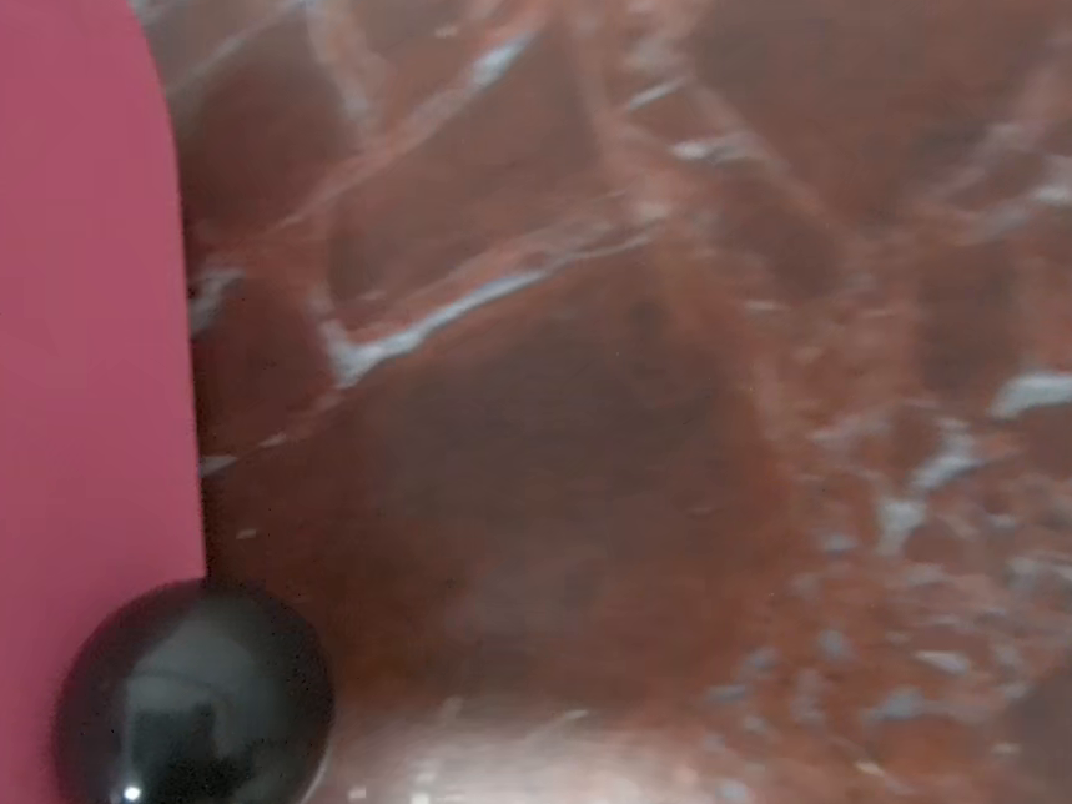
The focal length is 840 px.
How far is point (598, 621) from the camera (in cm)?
11.7
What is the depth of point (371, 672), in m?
0.125
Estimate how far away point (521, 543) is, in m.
0.119
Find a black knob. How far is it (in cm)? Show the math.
Position in the image: (195, 709)
Edges: (61, 709), (329, 735)
Span in the image = sqrt((329 - 61)**2 + (735 - 709)**2) = 269 px
Physical span ~ 2.8 cm
Depth = focal length * physical span / span in the image = 840 * 2.8 / 269 = 8.7 cm
